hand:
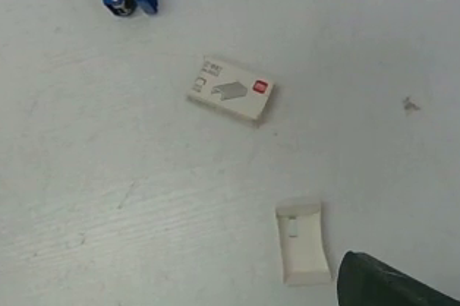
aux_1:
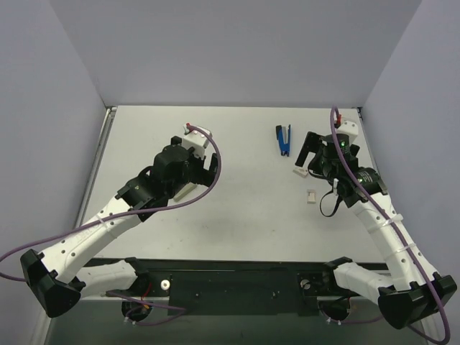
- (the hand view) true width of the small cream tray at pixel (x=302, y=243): 2.9 centimetres
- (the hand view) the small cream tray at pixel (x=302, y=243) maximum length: 5.3 centimetres
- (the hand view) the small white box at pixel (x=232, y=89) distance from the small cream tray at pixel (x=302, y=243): 11.2 centimetres
